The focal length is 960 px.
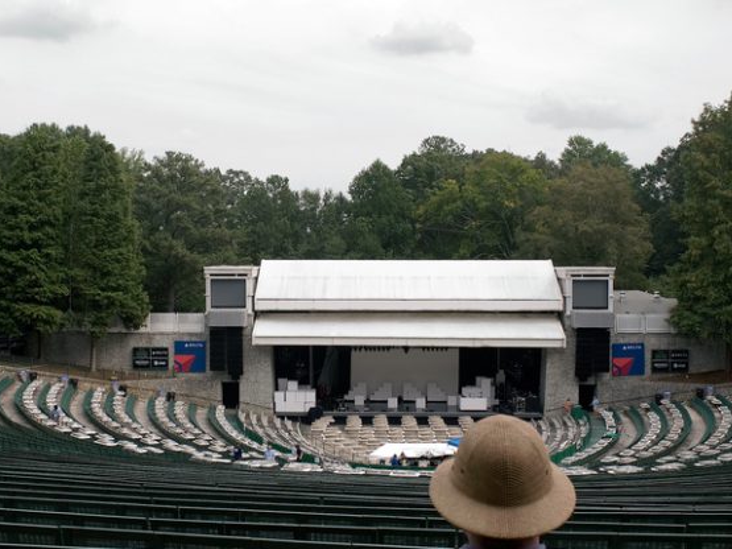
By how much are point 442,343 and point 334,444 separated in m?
7.27

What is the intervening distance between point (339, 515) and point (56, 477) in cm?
512

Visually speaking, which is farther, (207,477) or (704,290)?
(704,290)

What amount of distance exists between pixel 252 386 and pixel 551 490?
37.5 meters

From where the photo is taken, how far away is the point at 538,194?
61659mm

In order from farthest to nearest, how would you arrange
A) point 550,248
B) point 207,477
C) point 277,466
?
point 550,248
point 277,466
point 207,477

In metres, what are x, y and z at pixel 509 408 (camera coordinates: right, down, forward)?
(6.01, 5.64, 41.07)

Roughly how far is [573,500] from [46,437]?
21.4 metres

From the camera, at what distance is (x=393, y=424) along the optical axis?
3985 centimetres

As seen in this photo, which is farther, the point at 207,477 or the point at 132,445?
the point at 132,445

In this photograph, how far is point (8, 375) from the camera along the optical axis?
35173mm

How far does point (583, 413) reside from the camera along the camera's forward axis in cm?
3957

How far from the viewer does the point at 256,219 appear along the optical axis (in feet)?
221

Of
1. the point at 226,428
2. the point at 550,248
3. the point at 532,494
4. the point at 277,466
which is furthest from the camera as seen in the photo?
the point at 550,248

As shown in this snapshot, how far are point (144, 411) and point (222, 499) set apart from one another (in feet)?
84.0

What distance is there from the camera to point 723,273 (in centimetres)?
3935

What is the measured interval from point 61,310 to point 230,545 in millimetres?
38343

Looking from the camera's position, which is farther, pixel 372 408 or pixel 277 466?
pixel 372 408

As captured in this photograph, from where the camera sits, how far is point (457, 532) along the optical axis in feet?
24.0

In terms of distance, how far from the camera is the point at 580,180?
5182 cm

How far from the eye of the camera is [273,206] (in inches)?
2653

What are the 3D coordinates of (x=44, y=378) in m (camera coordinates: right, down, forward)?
(-12.42, 4.00, 36.23)

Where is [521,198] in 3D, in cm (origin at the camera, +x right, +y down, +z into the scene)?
(994, -487, 6275)
